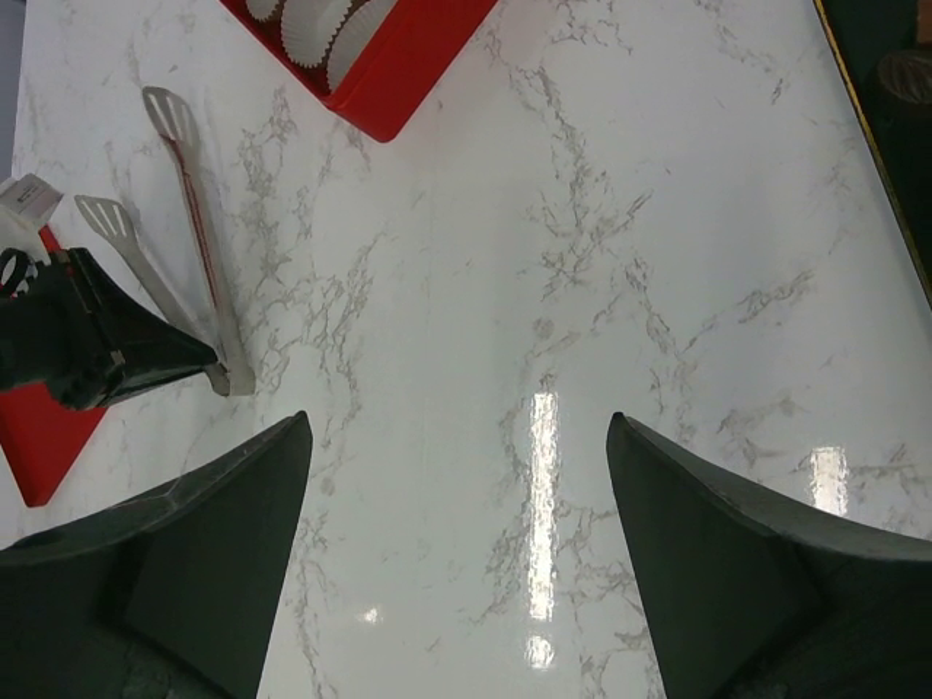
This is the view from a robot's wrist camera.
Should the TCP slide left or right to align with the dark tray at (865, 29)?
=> The dark tray at (865, 29)? right.
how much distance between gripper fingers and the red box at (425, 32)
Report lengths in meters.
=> 0.301 meters.
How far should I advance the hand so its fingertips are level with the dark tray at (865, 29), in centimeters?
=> Something like 20.6 centimeters.
